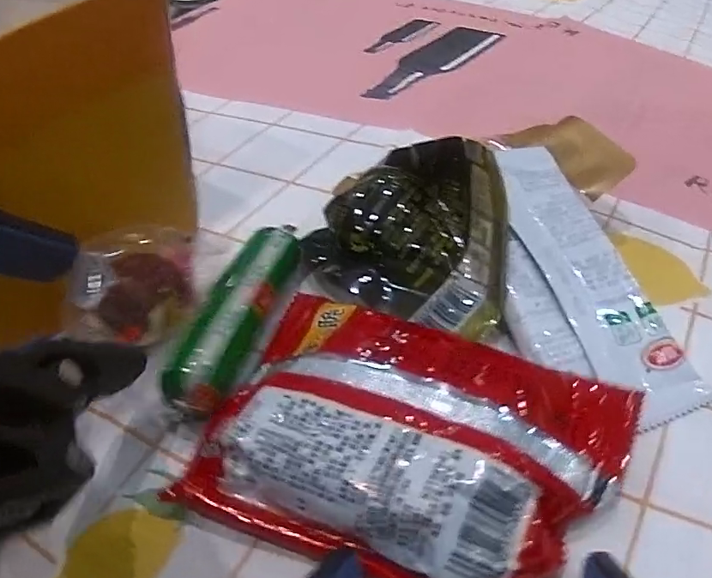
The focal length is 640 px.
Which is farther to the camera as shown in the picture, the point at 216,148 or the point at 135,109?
the point at 216,148

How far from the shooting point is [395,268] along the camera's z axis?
9.01 inches

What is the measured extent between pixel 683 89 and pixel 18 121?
430 millimetres

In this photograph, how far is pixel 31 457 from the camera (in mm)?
109

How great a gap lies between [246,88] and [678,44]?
39.1cm

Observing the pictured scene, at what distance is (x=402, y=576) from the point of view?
0.15 m

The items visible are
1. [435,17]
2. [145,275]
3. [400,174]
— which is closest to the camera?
[145,275]

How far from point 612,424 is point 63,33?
216 millimetres

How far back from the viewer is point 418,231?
0.758 ft

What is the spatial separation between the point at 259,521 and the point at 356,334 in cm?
6.3

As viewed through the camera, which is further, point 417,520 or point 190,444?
point 190,444

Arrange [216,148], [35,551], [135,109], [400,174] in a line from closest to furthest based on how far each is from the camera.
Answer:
[35,551]
[135,109]
[400,174]
[216,148]

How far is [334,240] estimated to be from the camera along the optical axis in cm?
24.2

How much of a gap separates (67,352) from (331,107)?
264 mm

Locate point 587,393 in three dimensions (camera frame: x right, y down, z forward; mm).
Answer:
(67, 29, 177)

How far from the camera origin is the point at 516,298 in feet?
0.71

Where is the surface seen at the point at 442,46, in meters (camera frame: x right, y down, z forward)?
(0.058, -0.187, 0.465)

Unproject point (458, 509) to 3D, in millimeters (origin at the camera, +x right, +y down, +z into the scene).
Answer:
(24, 53, 147)

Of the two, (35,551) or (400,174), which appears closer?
(35,551)

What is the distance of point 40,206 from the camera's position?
21.0 cm

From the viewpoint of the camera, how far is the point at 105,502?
0.592 ft

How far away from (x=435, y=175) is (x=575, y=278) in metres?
0.06

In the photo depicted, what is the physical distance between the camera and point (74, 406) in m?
0.14
